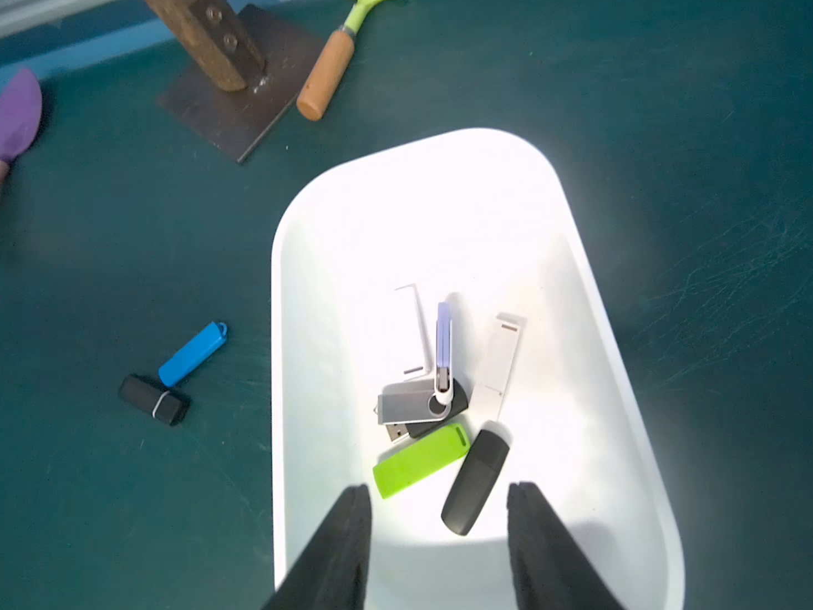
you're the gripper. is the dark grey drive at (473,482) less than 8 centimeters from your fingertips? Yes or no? no
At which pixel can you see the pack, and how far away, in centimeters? pack not found
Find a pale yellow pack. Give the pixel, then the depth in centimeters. no pale yellow pack visible
